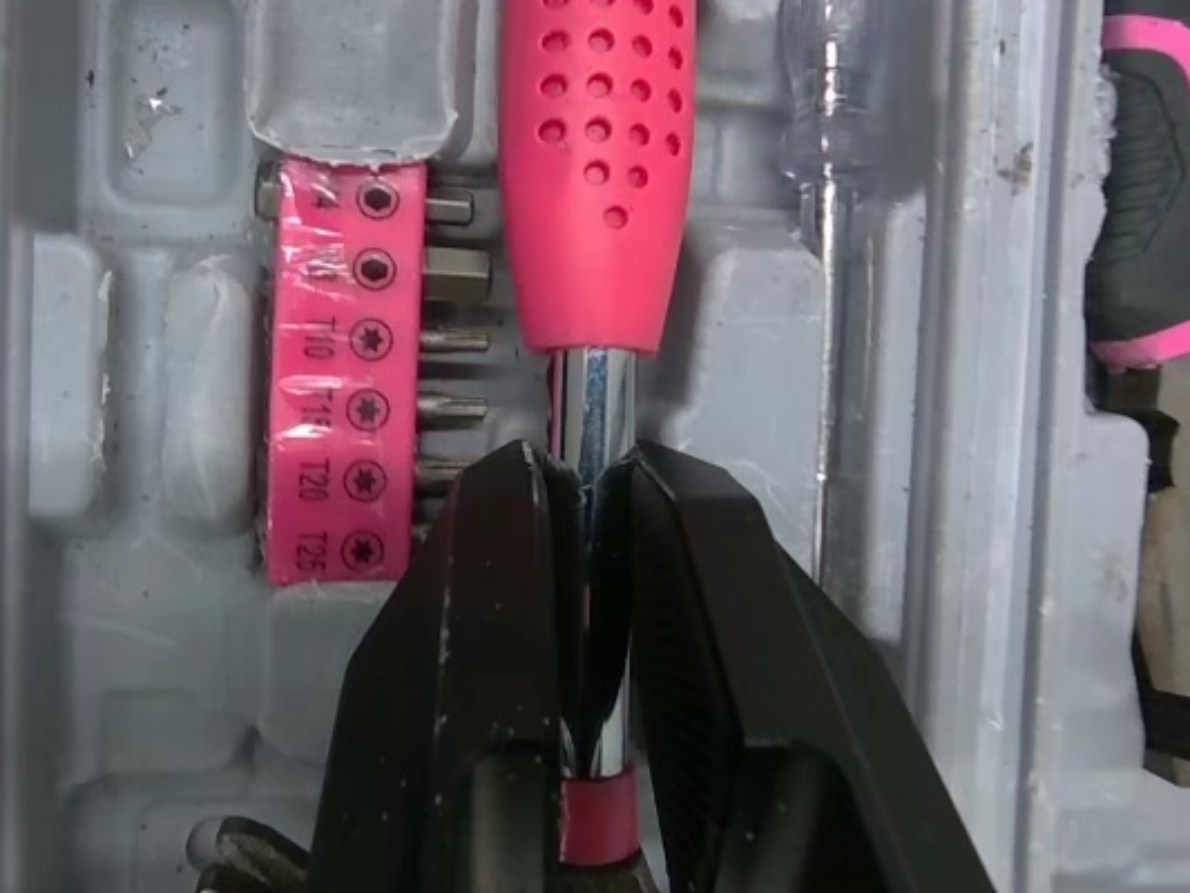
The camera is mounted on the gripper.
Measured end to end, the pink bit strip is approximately 45mm.
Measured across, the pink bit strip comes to 16mm.
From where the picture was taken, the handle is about 93mm away.
